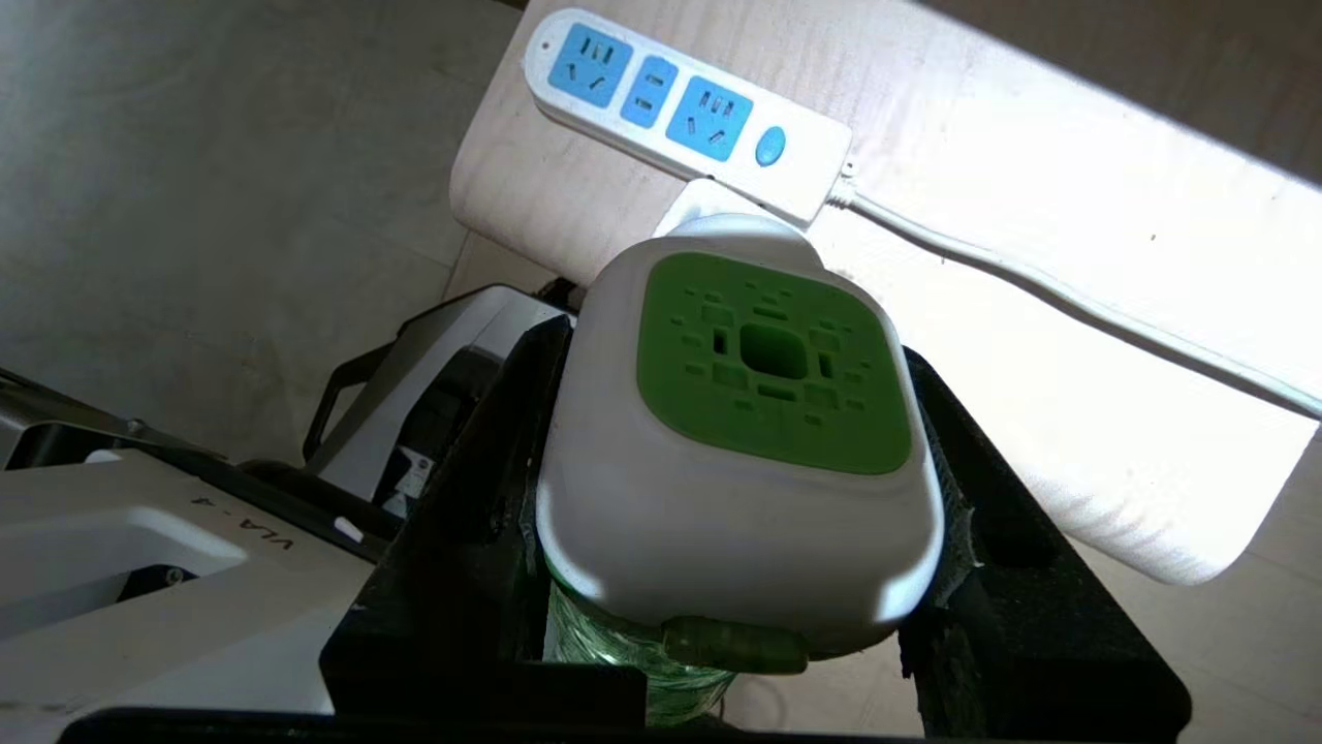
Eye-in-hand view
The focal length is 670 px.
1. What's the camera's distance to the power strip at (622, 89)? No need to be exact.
33 cm
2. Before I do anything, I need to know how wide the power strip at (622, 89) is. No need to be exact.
5 cm
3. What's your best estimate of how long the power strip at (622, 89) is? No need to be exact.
17 cm
